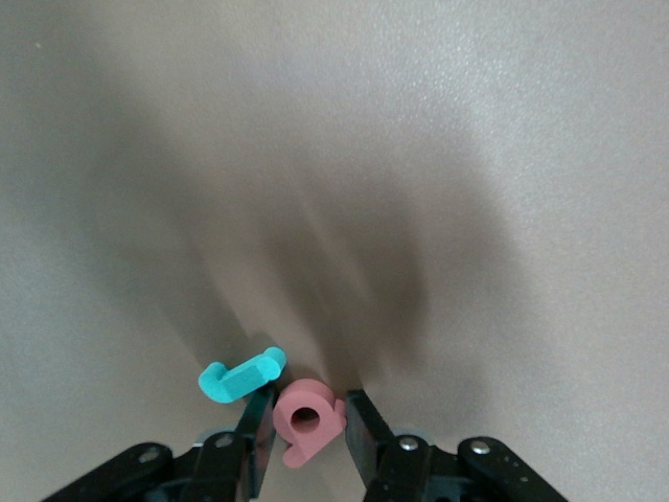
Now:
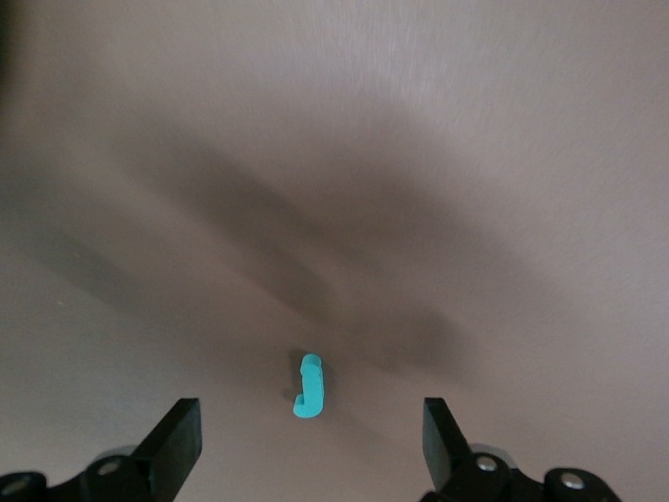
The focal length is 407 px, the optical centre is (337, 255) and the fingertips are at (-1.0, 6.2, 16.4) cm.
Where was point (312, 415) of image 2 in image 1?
[219, 399]
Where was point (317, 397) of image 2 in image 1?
[243, 388]
